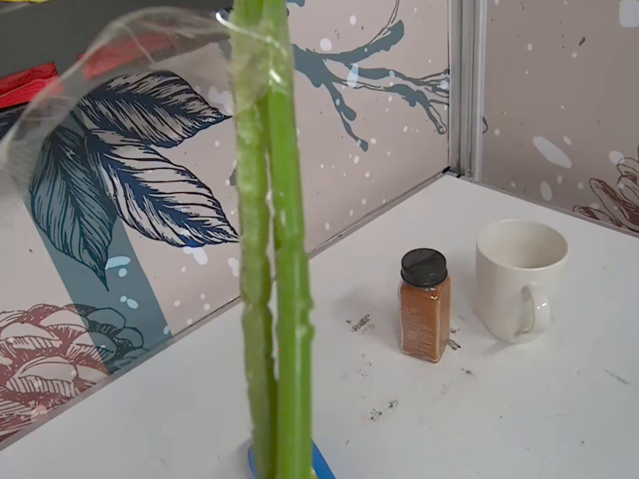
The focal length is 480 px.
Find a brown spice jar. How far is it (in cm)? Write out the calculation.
Position in the image: (423, 305)
Edges: (424, 248), (424, 360)
Size in the image = 360 − 248 = 112 px
Actual size ≈ 11.4 cm
Distance from the camera = focal length × actual size / size in the image = 480 × 11.4 / 112 = 48.9 cm
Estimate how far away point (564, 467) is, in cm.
39.1
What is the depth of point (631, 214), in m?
0.672
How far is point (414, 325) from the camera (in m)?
0.484
